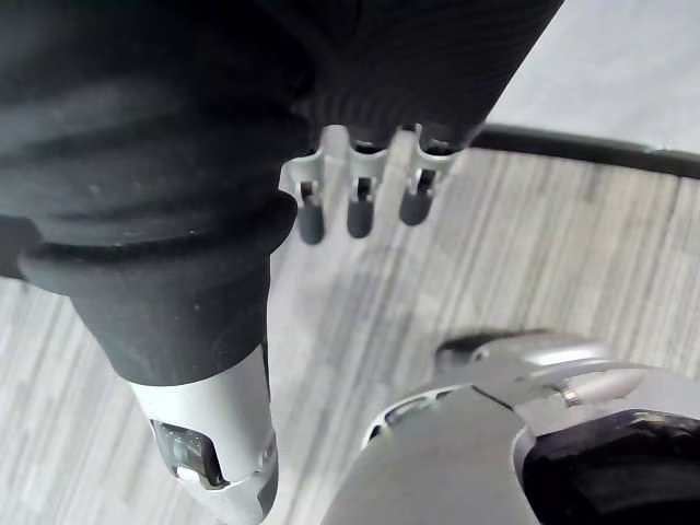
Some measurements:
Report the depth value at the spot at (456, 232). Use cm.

Looks like 60.2 centimeters.

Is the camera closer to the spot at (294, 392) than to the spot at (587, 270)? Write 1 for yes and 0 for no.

0

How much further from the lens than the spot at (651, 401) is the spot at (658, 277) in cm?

The gap is 33.9 centimeters.

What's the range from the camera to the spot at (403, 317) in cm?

I'd say 60.4 centimeters.

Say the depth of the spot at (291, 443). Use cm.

Roughly 62.0 centimeters from the viewpoint.

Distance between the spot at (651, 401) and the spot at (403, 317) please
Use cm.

Looks like 43.5 centimeters.

